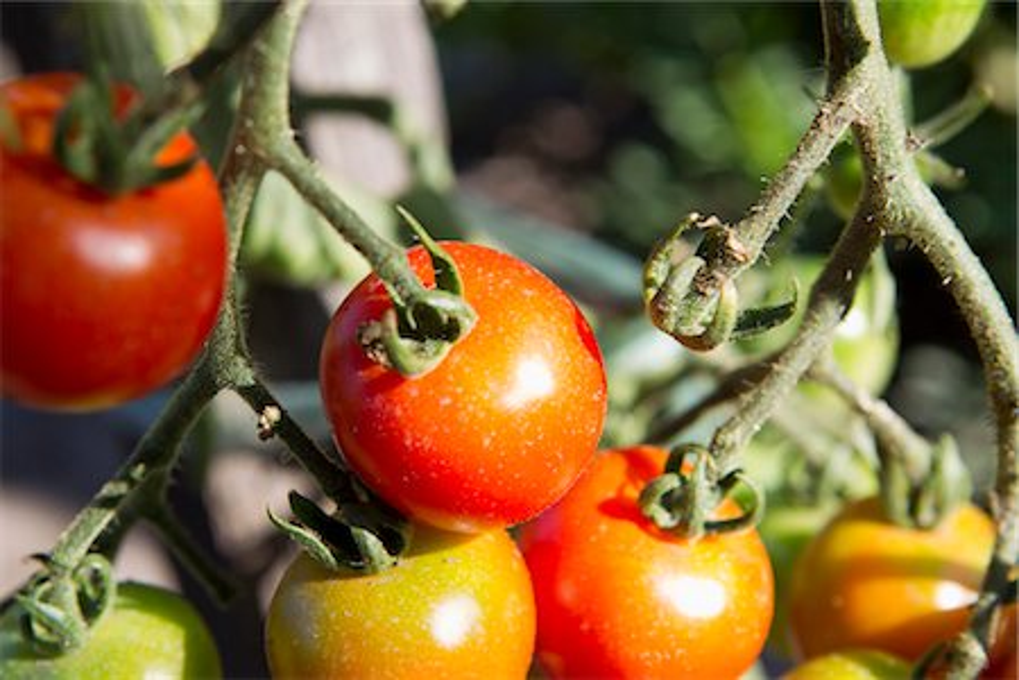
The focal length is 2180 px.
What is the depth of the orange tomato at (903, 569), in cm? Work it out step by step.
Endpoints: (792, 578), (983, 578)
Real size ≈ 2.5 cm
Size in the image = 983 − 792 = 191 px
Distance from the camera = focal length × real size / size in the image = 2180 × 2.5 / 191 = 28.5 cm
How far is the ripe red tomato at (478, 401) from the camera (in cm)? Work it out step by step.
Endpoints: (462, 242), (462, 531)
Real size ≈ 2.9 cm
Size in the image = 531 − 242 = 289 px
Distance from the camera = focal length × real size / size in the image = 2180 × 2.9 / 289 = 21.9 cm
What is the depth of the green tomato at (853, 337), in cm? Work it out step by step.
Endpoints: (733, 344), (898, 343)
Real size ≈ 2.8 cm
Size in the image = √((898 − 733)² + (344 − 343)²) = 165 px
Distance from the camera = focal length × real size / size in the image = 2180 × 2.8 / 165 = 37.0 cm
